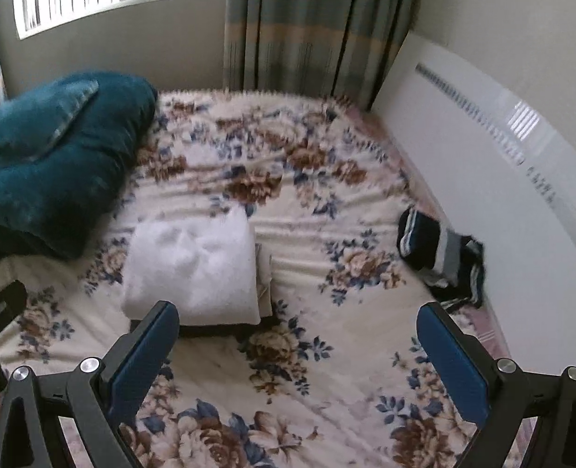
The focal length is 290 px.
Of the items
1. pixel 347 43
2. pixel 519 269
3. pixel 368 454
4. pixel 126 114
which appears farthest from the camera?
pixel 347 43

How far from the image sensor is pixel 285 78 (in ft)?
4.019

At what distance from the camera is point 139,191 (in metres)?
0.710

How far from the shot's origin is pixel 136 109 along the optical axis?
0.757m

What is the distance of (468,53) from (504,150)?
417 mm

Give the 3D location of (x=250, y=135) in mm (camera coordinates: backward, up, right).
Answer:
(-913, 332, -129)

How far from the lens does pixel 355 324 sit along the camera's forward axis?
0.557 metres

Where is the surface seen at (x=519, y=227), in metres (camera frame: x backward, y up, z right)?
(-0.562, 0.009, 0.602)

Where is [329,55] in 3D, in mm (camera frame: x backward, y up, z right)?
(-1139, 841, 192)

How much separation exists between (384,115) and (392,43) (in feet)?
1.233

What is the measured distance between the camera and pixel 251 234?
0.523 m

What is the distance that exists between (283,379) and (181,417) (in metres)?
0.206

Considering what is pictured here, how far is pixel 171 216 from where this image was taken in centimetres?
67.1

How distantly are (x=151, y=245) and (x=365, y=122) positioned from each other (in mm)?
1004

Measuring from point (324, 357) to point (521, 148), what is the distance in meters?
0.726

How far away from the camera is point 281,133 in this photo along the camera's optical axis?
94.1 centimetres

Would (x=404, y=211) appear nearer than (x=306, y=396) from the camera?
No

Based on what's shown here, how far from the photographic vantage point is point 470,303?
0.620 m

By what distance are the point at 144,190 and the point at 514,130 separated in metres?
1.054

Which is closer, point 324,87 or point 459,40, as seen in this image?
point 459,40

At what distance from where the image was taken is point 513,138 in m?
0.568

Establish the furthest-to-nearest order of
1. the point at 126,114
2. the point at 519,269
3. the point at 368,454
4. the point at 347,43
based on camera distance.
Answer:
the point at 347,43 → the point at 126,114 → the point at 519,269 → the point at 368,454

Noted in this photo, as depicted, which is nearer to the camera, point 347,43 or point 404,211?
point 404,211
